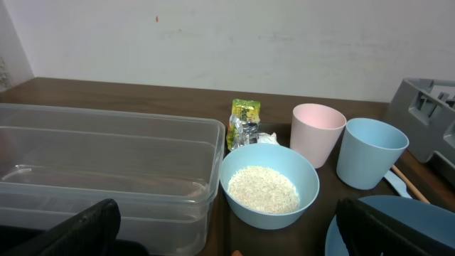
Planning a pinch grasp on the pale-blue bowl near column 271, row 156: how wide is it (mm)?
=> approx. 120 millimetres
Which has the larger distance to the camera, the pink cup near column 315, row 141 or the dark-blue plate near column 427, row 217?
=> the pink cup
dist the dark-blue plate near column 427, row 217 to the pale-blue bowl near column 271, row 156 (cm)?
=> approx. 18.6 centimetres
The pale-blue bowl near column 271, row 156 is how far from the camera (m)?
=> approx. 0.328 metres
